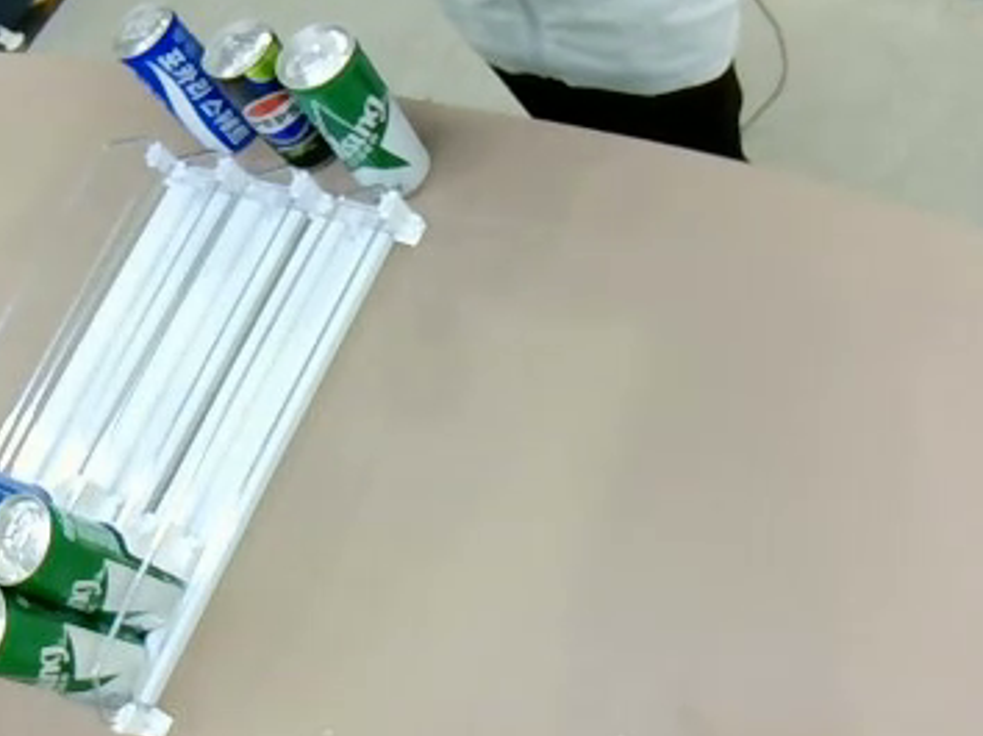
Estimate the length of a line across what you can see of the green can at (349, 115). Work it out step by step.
Real size ≈ 4.9 cm
Edges: (324, 135), (386, 88)
Size in the image = √((386 − 324)² + (135 − 88)²) = 78 px
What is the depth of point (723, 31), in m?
0.83
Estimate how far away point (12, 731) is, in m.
0.67
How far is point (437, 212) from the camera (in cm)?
65.8
